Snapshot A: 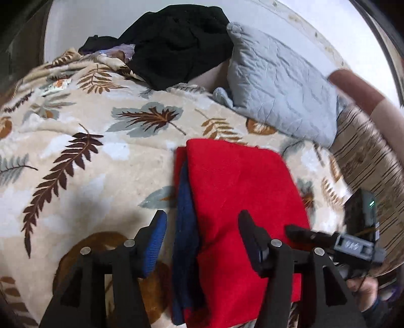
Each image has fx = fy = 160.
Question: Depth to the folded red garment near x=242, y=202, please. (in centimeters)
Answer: 18.2 centimetres.

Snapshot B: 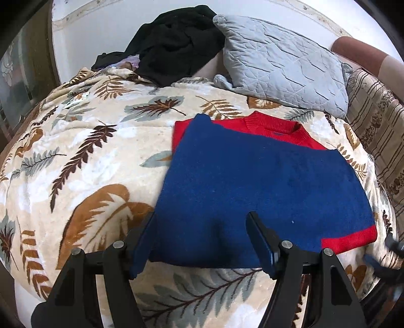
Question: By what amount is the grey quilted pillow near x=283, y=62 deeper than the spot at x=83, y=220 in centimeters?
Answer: 20.1 centimetres.

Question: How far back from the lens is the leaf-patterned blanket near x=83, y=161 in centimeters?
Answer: 21.5 centimetres.

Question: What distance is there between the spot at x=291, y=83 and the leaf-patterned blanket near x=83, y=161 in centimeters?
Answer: 57.5 centimetres.

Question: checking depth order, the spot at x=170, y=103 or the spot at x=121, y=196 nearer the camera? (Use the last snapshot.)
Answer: The spot at x=121, y=196.

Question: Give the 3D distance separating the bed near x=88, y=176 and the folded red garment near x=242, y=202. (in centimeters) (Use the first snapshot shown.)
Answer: 20.0 centimetres.

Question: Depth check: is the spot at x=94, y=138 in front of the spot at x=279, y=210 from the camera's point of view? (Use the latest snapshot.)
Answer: Nope.

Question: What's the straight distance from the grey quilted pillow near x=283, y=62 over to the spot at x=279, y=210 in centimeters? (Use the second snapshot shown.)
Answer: 46.9 centimetres.

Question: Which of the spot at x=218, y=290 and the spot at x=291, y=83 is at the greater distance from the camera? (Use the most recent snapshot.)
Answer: The spot at x=291, y=83.

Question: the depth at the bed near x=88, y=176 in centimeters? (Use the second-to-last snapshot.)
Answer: 16.3 centimetres.

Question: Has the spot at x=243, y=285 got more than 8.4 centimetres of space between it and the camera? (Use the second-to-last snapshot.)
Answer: Yep.

